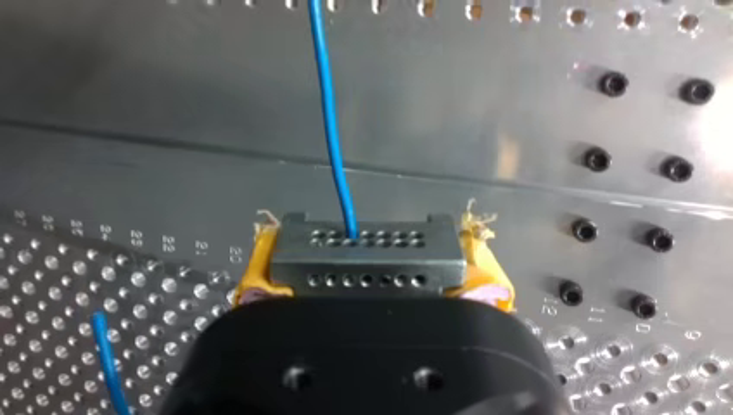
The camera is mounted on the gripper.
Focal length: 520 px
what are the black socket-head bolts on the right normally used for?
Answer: fastening parts together
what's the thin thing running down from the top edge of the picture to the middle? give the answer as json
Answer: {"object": "blue wire"}
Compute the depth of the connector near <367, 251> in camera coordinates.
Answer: 0.119 metres.
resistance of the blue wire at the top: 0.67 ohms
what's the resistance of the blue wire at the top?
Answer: the blue wire's resistance is 0.67 ohms.
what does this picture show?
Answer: a close-up of a black gripper at a metal block with rows of holes, with a blue wire going into one of the holes and numbered, perforated metal panels behind.
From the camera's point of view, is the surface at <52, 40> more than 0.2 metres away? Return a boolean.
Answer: True
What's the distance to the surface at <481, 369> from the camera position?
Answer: 0.074 metres.
